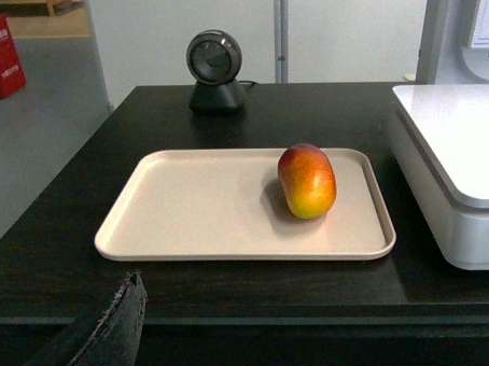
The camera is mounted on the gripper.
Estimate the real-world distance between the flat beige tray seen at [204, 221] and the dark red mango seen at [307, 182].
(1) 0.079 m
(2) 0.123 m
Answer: 2
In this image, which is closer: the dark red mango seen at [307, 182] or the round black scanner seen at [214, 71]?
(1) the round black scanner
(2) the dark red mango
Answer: 2
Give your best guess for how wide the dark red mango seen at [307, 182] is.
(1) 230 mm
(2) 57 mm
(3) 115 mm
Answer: 2
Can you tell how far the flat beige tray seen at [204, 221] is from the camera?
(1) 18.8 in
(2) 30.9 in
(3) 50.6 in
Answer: 1
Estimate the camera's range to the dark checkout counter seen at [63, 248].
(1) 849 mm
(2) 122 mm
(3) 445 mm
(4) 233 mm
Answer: 3
